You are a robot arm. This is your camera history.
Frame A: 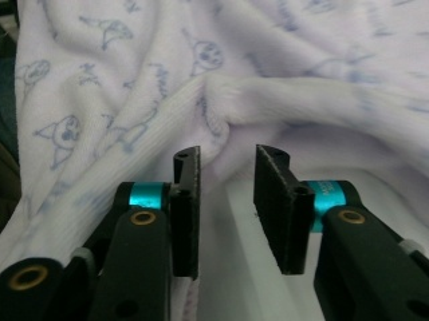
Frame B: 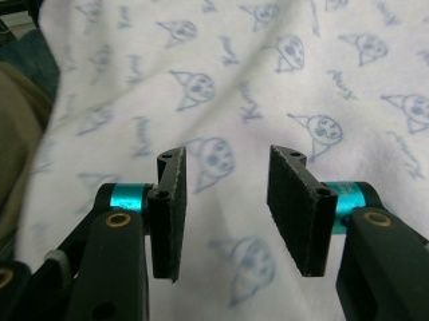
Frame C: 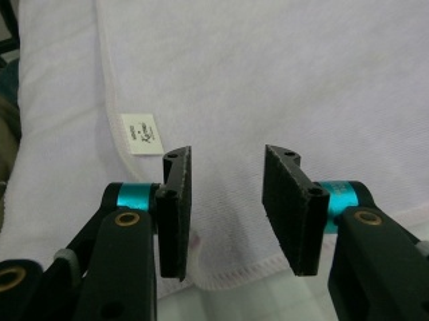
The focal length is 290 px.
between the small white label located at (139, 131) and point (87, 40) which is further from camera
Point (87, 40).
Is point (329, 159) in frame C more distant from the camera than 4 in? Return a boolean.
True
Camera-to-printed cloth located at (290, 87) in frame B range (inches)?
About 6.6 in.
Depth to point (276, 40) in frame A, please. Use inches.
About 6.3 in.
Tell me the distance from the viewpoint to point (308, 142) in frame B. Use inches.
About 5.9 in.
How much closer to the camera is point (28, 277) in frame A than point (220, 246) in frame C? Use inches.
2.9 in.
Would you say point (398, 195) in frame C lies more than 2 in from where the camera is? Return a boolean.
True
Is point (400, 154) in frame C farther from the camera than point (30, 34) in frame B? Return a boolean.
False
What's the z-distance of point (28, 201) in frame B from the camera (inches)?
About 5.5 in.
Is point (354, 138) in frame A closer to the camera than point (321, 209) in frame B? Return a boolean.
False
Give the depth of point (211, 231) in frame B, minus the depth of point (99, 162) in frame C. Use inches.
-0.8 in.
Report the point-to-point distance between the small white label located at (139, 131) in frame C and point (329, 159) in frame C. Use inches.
About 3.9 in.
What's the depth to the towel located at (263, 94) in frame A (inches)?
About 5.2 in.
